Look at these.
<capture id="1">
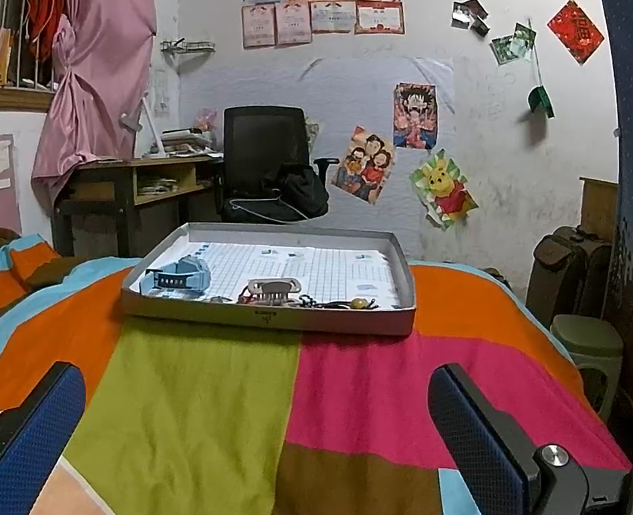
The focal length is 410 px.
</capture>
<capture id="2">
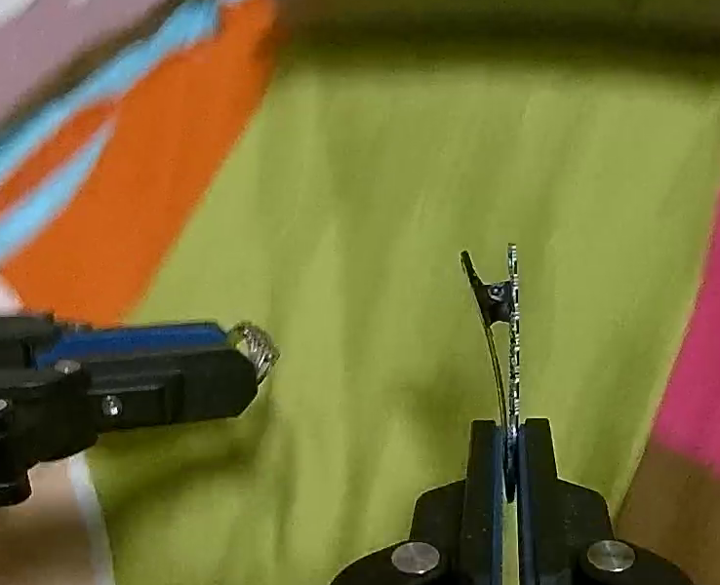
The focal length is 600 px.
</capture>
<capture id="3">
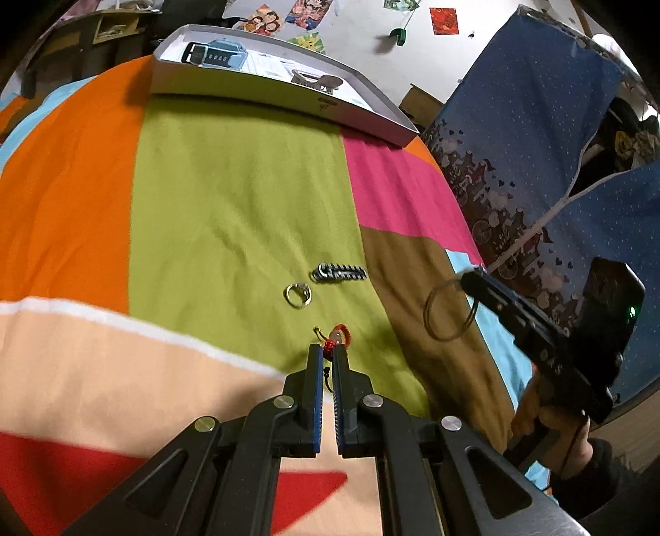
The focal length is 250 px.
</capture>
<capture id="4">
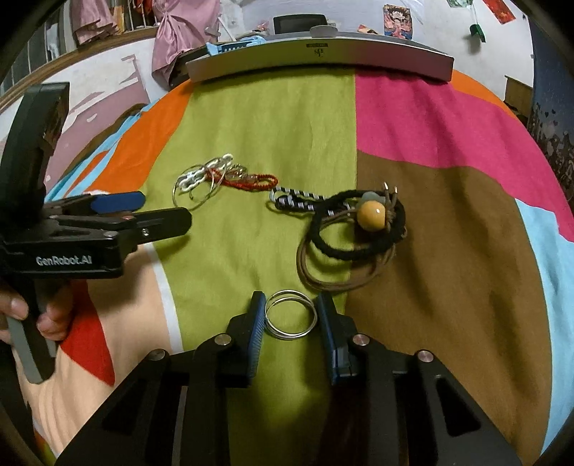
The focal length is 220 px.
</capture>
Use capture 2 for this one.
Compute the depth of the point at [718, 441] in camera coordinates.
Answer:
0.4 feet.
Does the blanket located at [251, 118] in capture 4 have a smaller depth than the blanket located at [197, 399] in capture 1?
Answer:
Yes.
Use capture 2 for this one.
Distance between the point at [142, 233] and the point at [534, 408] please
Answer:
0.7 feet.
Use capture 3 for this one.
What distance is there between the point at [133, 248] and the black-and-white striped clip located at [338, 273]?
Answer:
0.6 feet.
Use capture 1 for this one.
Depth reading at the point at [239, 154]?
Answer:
6.7 feet.
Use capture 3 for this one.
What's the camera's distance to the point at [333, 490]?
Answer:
0.4 feet.
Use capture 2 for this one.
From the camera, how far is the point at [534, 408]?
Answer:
0.5 feet.
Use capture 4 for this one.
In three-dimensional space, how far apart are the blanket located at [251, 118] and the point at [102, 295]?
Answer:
0.7 feet.
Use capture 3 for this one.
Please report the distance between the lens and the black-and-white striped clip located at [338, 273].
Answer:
0.8 feet.
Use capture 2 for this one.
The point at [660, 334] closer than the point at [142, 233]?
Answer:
Yes.
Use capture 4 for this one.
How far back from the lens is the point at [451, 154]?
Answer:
0.4 feet.
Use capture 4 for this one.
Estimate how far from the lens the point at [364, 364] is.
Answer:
0.2 feet.
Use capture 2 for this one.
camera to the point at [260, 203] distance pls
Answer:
0.9 feet.
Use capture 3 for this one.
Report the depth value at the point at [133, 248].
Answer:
0.4 feet.
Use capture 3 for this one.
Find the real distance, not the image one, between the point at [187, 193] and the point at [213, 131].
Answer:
0.2 feet.
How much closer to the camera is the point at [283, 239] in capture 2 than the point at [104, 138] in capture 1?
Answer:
4.3 feet.
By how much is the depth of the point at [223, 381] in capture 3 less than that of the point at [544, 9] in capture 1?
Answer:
5.7 feet.
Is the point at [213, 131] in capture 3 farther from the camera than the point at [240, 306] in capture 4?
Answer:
Yes.
